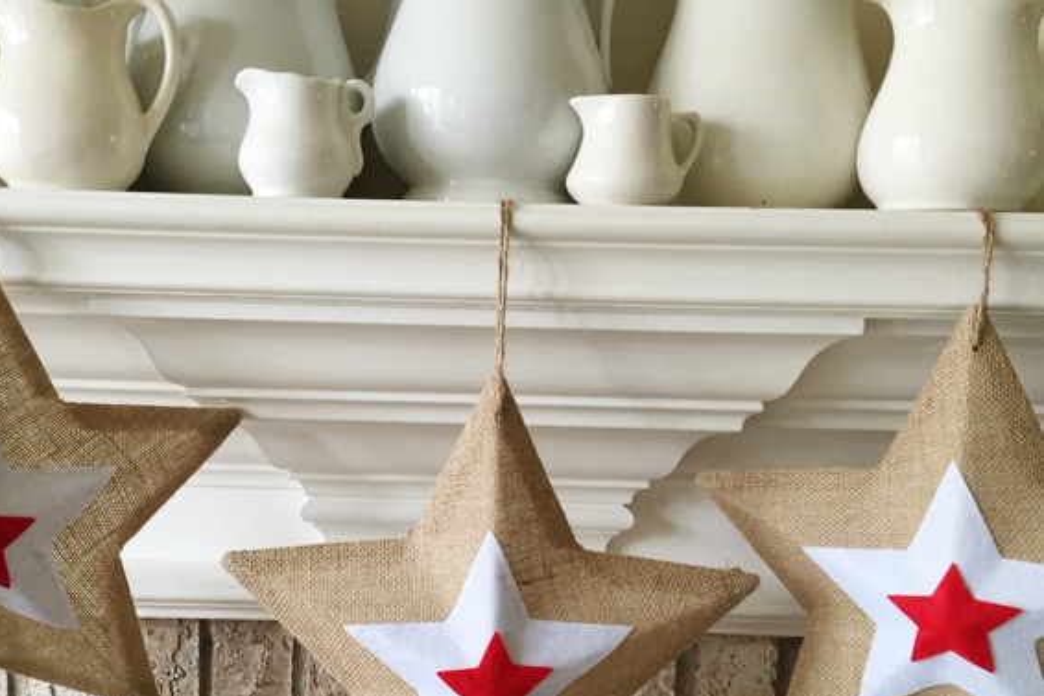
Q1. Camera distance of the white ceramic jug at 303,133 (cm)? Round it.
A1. Close to 96 centimetres.

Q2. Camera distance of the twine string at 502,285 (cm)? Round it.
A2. Close to 96 centimetres.

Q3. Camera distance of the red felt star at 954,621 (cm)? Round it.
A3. Close to 99 centimetres.

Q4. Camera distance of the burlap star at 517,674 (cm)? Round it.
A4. Close to 98 centimetres.

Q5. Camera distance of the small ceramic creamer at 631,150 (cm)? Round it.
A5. Close to 97 centimetres.

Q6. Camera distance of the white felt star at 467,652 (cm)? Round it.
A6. Close to 98 centimetres.

